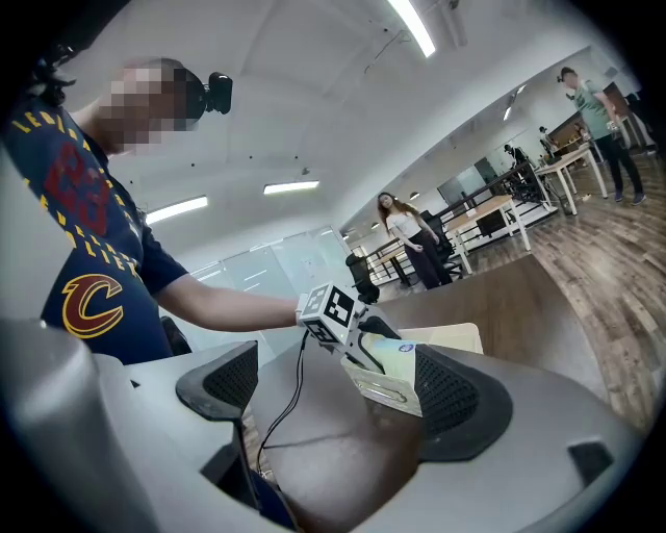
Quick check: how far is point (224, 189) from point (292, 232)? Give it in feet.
6.1ft
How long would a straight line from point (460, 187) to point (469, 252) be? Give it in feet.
20.0ft
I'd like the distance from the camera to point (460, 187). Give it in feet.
19.6ft
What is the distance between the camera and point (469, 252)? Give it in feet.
8.3ft
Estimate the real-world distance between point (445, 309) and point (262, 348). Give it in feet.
10.2ft
